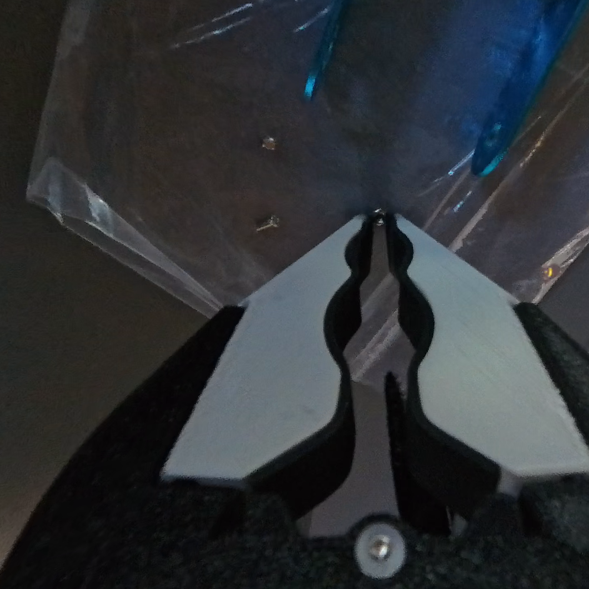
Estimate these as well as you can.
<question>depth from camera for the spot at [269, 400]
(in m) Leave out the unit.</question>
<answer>0.08</answer>
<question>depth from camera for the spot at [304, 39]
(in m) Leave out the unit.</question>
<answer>0.13</answer>
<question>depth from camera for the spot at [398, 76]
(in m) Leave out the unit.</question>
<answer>0.13</answer>
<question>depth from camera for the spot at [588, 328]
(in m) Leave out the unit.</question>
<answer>0.16</answer>
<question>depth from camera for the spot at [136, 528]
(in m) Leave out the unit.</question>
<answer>0.06</answer>
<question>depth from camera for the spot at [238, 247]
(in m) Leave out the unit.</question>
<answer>0.16</answer>
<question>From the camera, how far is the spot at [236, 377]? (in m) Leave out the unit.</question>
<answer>0.08</answer>
